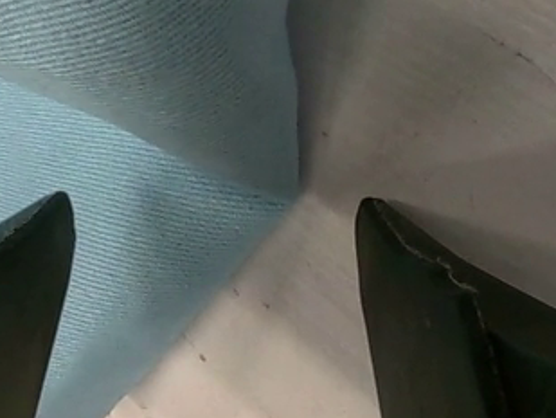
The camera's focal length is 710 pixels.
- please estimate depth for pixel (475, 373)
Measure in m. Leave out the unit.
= 0.080
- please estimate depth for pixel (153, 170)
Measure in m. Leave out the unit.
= 0.162
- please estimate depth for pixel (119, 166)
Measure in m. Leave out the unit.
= 0.168
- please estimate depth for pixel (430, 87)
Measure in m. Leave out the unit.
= 0.128
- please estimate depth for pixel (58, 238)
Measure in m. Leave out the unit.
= 0.138
